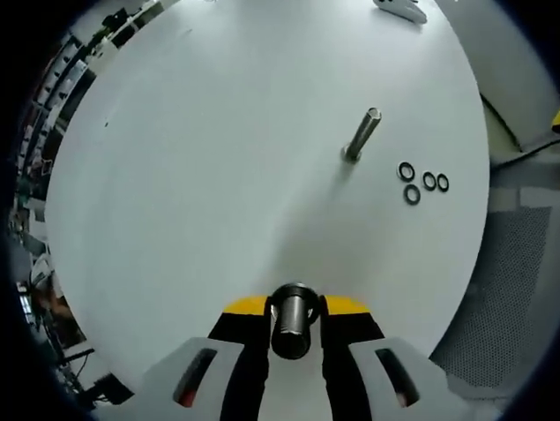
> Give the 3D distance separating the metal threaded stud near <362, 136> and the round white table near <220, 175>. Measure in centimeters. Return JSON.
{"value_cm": 11.9}
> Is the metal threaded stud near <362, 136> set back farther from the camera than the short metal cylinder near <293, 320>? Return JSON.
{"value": true}
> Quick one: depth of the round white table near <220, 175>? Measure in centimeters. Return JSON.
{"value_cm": 15.8}
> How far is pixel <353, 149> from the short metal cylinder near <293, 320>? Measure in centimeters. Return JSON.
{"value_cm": 12.4}
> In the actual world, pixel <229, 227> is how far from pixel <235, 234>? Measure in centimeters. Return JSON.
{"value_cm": 0.7}
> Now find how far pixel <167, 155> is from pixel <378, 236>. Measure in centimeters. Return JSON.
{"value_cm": 22.0}
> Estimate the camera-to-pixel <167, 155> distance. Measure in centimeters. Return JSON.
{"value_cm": 16.9}
